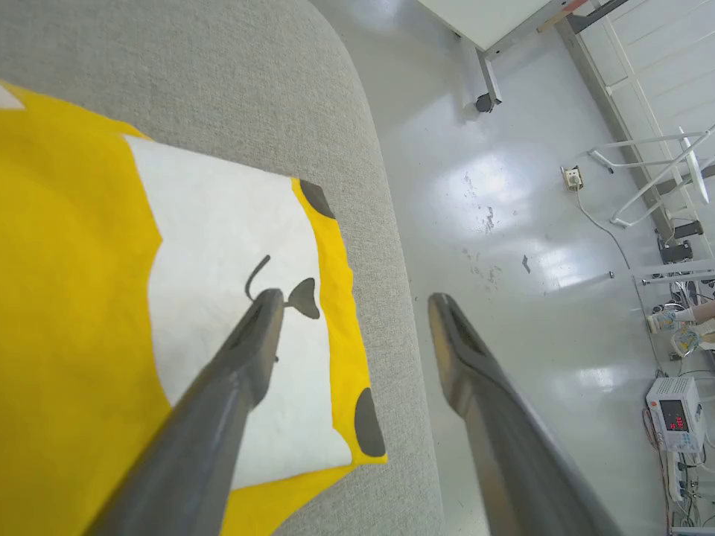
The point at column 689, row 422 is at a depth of 70 inches.
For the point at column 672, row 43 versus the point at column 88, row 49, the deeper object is the point at column 672, row 43.
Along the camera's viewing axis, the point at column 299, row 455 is 7 inches out.
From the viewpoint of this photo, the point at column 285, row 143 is 9 inches away.
